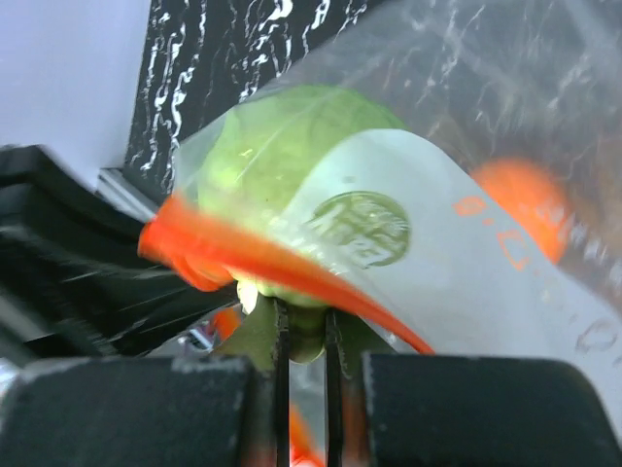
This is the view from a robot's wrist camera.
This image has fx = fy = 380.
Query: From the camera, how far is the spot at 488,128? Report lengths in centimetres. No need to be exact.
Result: about 31 centimeters
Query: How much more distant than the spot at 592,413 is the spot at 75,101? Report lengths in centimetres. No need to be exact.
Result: about 54 centimeters
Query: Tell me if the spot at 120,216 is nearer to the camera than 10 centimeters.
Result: no
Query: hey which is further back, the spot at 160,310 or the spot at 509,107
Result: the spot at 509,107
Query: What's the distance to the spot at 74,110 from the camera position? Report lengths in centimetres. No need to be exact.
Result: about 58 centimeters
